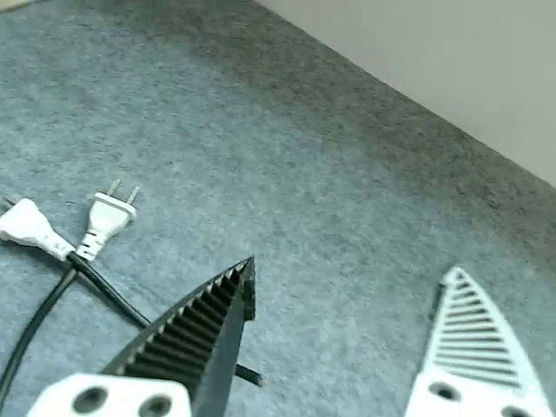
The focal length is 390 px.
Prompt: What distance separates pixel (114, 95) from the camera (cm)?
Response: 28.4

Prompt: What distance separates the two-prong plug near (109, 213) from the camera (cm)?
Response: 22.4

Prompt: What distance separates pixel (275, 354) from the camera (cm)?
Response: 21.7

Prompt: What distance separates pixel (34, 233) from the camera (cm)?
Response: 20.7

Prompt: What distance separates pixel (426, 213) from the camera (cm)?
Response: 30.5

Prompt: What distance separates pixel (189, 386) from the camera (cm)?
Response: 7.9

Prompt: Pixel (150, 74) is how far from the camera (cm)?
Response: 30.5

